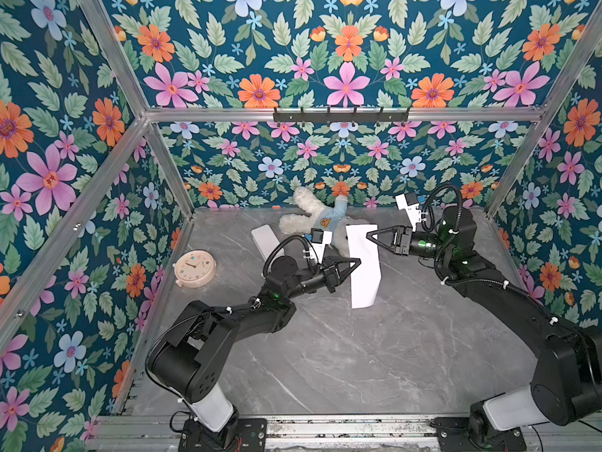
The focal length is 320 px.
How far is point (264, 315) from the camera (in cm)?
61.6
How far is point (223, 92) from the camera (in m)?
0.908
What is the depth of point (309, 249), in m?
0.744
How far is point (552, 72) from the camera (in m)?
0.871
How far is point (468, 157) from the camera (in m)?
1.086
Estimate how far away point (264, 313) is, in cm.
62.3
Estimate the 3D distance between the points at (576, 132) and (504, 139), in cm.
20.3
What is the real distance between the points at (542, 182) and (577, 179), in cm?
12.8
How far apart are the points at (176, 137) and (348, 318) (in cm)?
79.1
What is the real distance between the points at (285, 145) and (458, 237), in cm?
66.0
